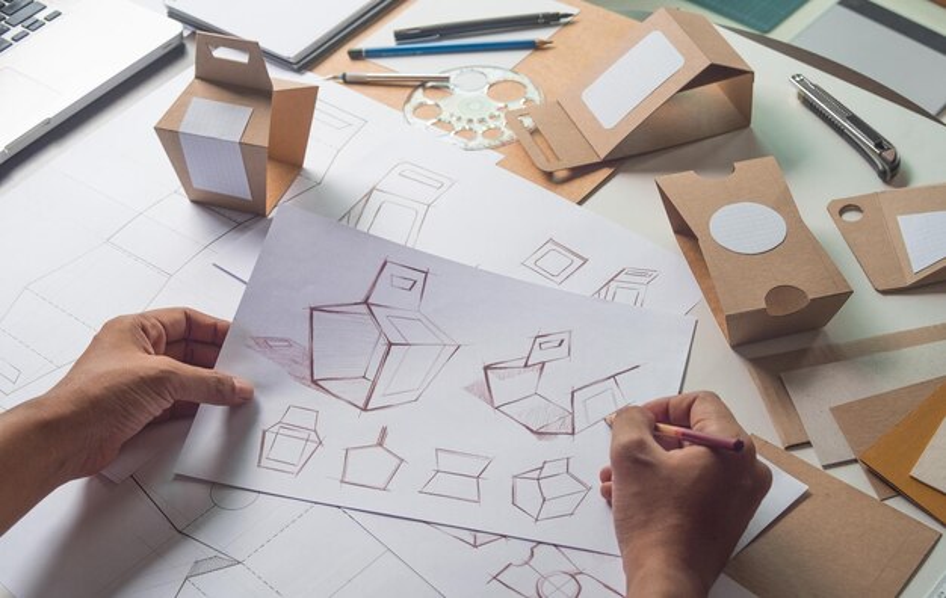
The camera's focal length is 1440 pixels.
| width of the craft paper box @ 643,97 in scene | 8.0 centimeters |
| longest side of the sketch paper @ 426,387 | 27.7 centimeters |
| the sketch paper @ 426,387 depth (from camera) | 87.6 centimeters |
